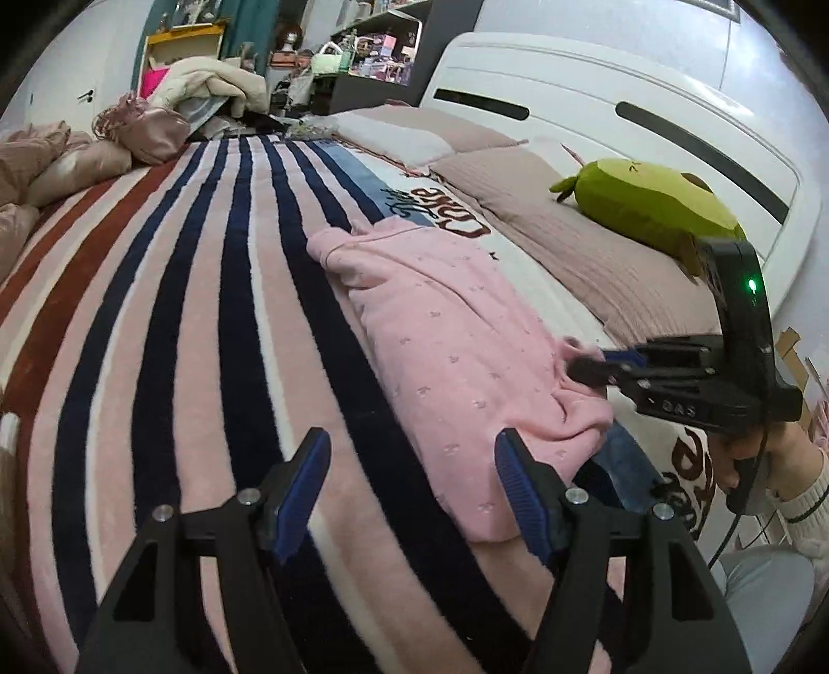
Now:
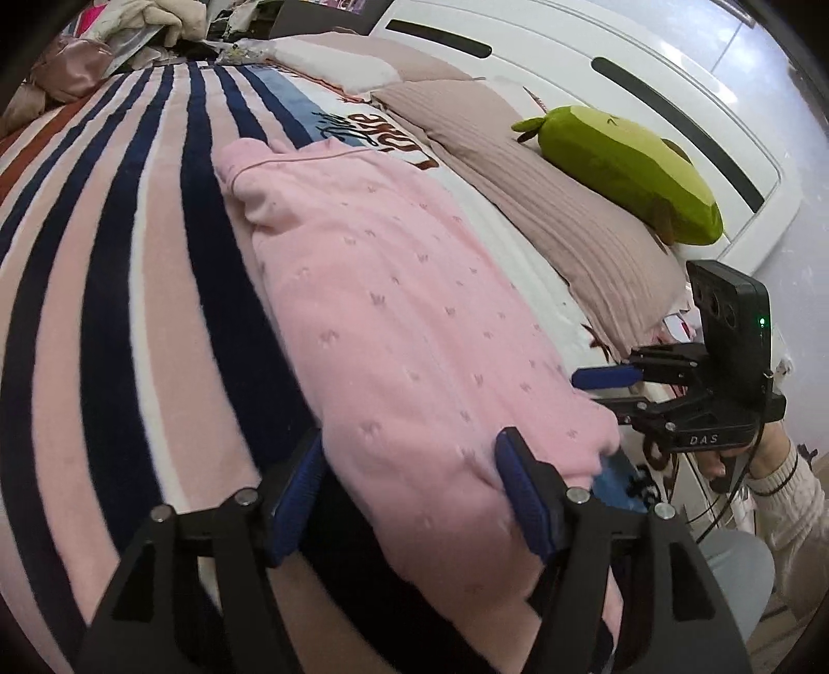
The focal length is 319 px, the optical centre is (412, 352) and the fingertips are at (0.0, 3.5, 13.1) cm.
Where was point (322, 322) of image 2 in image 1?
[405, 356]
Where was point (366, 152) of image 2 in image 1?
[428, 227]
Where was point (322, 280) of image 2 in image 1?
[399, 325]
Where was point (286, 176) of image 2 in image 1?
[367, 252]
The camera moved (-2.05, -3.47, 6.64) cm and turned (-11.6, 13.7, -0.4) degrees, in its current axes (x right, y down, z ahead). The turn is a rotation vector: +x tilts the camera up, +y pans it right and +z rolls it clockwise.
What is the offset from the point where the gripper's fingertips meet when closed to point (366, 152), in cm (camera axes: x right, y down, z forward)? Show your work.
Match in image 1: (428, 227)
Lens distortion: too large to triangulate
Depth ~ 19.9 cm
Right of the camera ~ -3.4 cm
Down from the camera ~ -14.7 cm
Offset = (right, down, depth) - fingertips = (-3.4, -14.7, 19.9) - (0.0, 3.5, 13.1) = (-3.4, -18.2, 6.8) cm
If I closed now, would that point be between the fingertips? no
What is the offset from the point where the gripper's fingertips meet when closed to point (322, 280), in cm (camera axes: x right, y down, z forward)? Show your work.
Match in image 1: (399, 325)
Lens distortion: too large to triangulate
Depth ~ 12.1 cm
Right of the camera ~ -3.6 cm
Down from the camera ~ -2.8 cm
Offset = (right, down, depth) - fingertips = (-3.6, -2.8, 12.1) - (0.0, 3.5, 13.1) = (-3.6, -6.3, -1.0) cm
If I closed now, would that point be between the fingertips? no
